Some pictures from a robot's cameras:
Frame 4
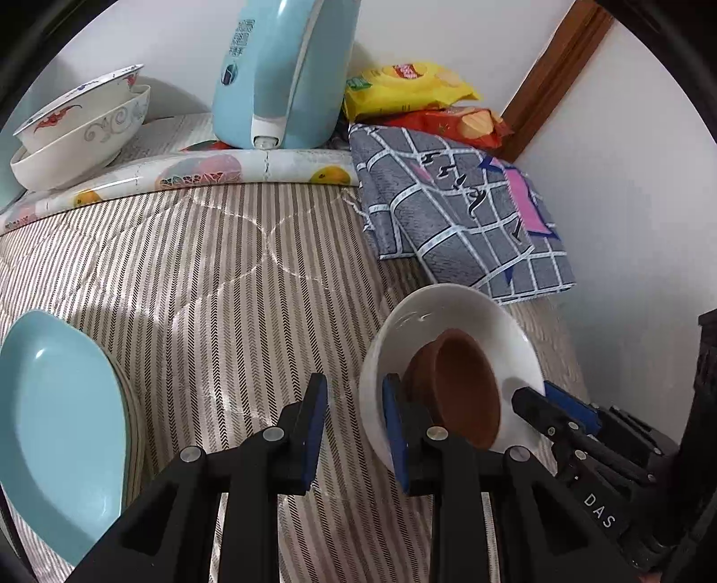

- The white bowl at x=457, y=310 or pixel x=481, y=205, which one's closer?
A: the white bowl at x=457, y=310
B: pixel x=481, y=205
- A
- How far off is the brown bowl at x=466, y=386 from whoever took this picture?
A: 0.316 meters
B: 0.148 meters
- B
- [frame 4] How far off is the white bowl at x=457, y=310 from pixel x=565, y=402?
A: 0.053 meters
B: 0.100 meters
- B
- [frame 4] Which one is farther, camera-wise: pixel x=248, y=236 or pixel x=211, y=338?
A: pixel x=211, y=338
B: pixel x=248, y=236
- B
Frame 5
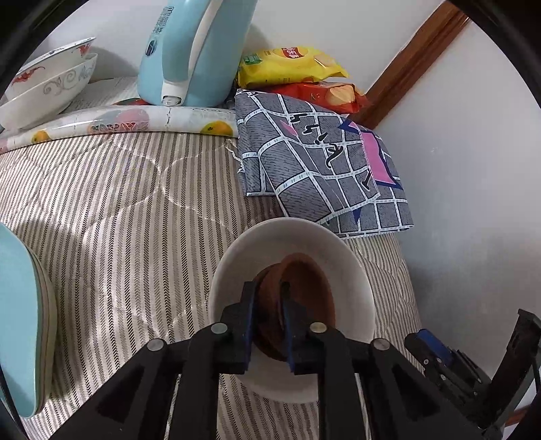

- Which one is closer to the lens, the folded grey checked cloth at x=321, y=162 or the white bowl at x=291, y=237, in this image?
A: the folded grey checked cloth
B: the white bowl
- B
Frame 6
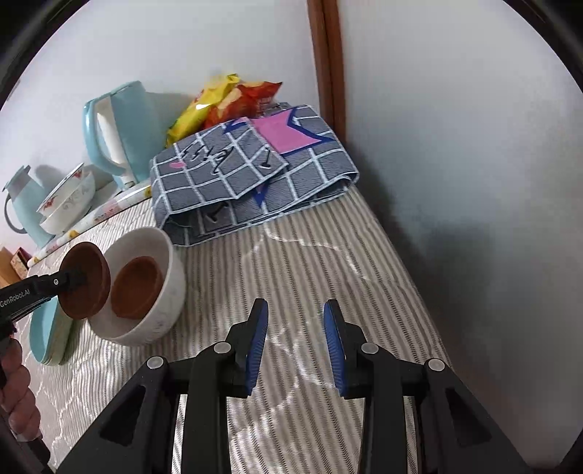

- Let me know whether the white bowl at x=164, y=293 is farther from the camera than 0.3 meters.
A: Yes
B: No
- B
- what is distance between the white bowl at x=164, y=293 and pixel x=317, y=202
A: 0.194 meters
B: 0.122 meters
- A
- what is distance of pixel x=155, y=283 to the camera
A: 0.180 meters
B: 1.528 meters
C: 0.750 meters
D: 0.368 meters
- A
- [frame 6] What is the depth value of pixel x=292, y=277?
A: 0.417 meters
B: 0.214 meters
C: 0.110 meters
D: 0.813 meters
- B
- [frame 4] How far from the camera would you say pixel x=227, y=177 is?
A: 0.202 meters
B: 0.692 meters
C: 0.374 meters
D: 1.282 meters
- A
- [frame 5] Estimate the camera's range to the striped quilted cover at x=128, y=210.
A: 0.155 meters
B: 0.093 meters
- A
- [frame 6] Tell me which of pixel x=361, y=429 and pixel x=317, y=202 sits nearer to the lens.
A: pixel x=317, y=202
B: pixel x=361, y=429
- B
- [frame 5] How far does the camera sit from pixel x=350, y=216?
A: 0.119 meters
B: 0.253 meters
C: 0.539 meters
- B
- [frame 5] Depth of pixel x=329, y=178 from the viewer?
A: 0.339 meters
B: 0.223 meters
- B
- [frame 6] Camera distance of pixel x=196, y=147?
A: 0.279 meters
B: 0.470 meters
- A
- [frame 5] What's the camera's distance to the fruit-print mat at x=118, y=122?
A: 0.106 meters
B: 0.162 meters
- B
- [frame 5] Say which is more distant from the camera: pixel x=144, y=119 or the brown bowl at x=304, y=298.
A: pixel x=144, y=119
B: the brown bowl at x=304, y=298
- A
